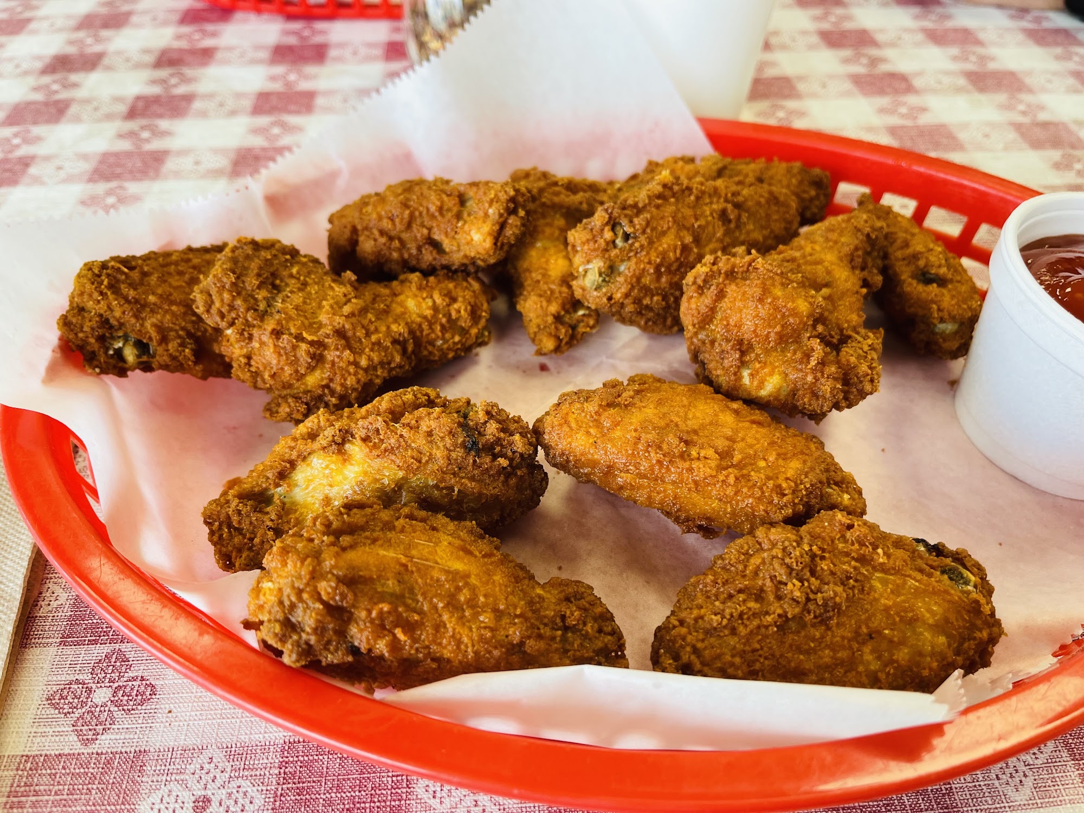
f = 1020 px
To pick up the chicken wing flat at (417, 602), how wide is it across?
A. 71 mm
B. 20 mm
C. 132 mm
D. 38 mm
D
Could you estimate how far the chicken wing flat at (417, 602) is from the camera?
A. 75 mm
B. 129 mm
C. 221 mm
C
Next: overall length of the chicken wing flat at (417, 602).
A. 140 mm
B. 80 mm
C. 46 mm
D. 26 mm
B
